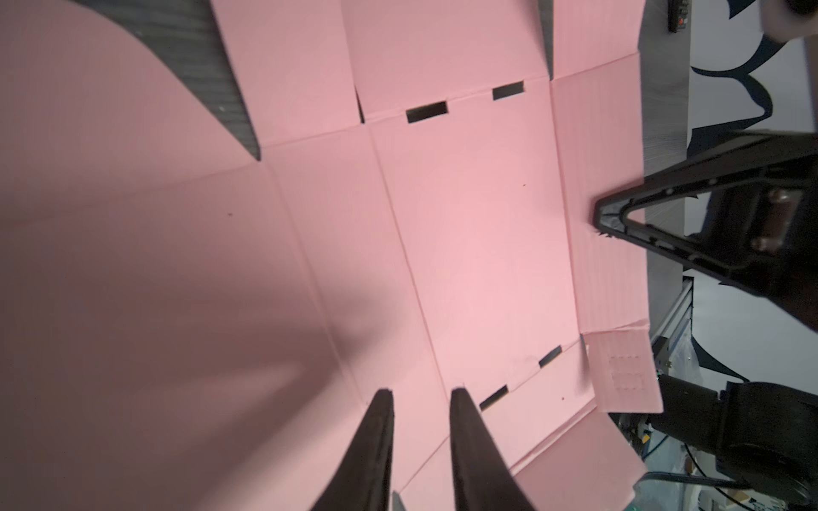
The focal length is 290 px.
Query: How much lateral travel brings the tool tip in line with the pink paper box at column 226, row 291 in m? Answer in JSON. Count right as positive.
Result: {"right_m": -0.057}
